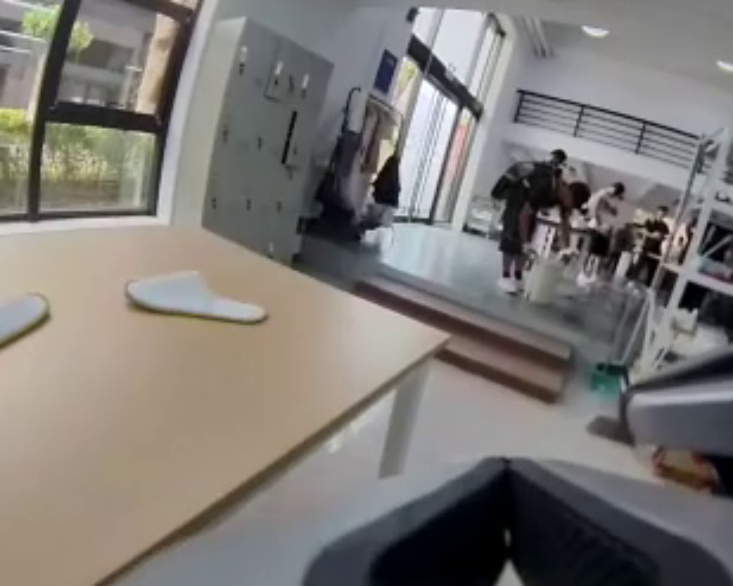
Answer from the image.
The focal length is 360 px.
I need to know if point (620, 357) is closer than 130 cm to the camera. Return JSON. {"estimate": false}
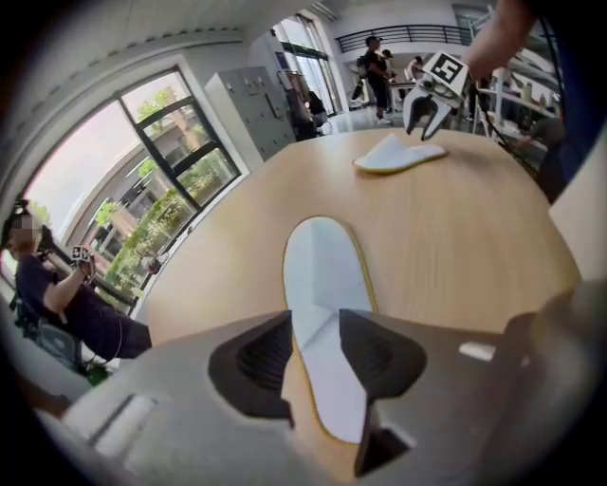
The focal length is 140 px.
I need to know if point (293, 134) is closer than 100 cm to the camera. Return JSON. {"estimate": false}
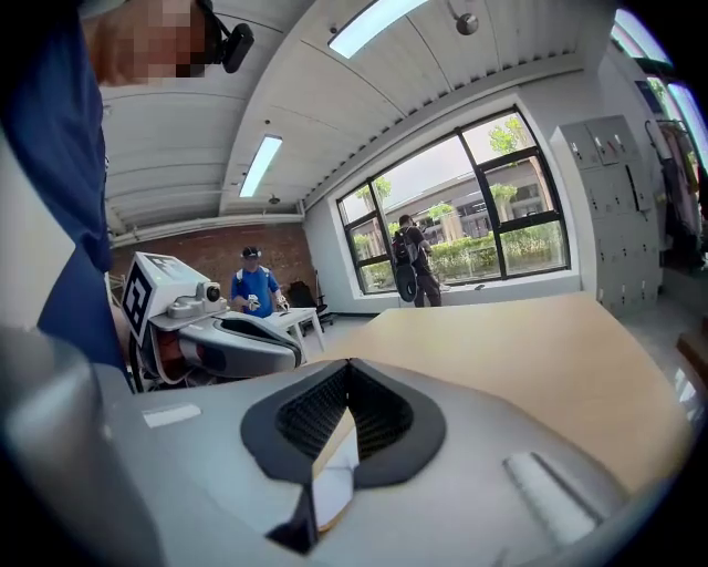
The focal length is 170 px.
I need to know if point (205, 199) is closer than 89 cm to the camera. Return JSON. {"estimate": false}
